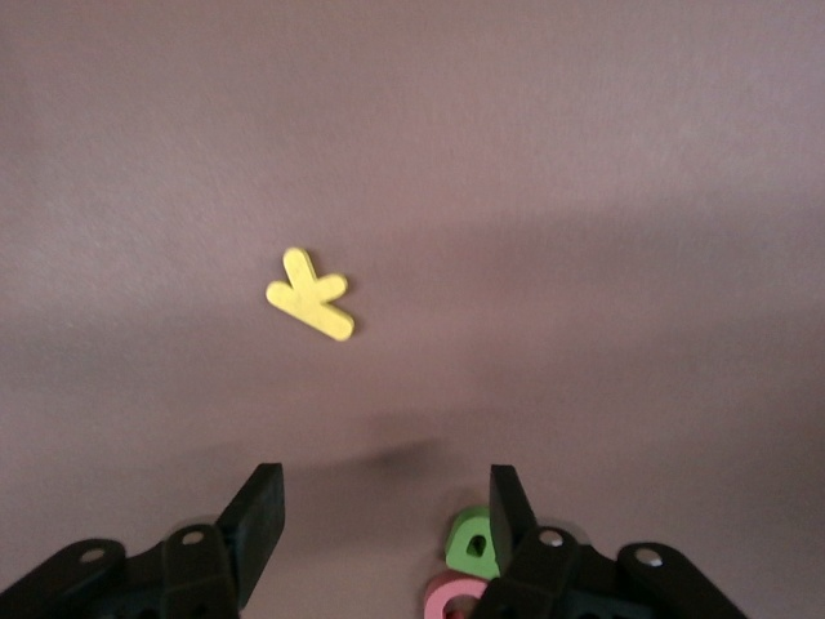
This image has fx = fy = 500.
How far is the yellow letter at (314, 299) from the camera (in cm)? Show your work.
Physical size ≈ 1.9 cm
Opposite edges: (302, 321), (328, 275)
Size in pixels = √((328 − 302)² + (321 − 275)²) = 53 px
Distance = focal length × physical size ÷ size in pixels = 500 × 1.9 ÷ 53 = 17.9 cm
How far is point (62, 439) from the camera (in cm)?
19.4
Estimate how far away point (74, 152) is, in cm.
17.7
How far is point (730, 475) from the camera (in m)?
0.200
